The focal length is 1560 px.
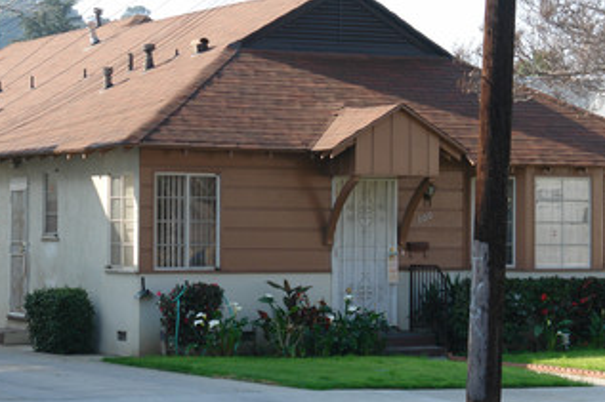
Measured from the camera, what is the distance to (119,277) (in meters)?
24.1

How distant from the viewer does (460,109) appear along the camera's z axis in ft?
89.1

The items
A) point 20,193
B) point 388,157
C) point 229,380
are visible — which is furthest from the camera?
point 20,193

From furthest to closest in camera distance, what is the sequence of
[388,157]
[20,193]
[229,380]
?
[20,193] > [388,157] > [229,380]

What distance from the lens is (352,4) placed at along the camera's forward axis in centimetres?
2828

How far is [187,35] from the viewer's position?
30.5 metres

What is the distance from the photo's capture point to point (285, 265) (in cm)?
2437

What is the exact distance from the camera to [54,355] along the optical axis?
79.7ft

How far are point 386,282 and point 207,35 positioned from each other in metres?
6.79

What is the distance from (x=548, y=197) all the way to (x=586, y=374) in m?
5.82

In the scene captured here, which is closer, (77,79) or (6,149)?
(6,149)

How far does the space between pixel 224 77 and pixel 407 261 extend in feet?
14.1

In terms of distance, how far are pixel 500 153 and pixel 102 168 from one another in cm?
929

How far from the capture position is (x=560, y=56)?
2005cm

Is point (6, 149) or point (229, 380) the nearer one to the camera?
point (229, 380)

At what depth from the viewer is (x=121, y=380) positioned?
1964 centimetres

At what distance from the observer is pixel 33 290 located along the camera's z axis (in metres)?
26.8

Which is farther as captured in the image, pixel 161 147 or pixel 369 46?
pixel 369 46

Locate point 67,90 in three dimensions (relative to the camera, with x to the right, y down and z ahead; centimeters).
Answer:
(-463, -218, 3066)

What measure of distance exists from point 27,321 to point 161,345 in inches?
135

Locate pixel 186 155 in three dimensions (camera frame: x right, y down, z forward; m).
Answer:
(-1.77, -0.69, 23.61)

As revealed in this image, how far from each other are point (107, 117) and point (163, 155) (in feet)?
7.94

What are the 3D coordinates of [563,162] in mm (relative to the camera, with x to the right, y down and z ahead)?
(4399, -643, 26243)
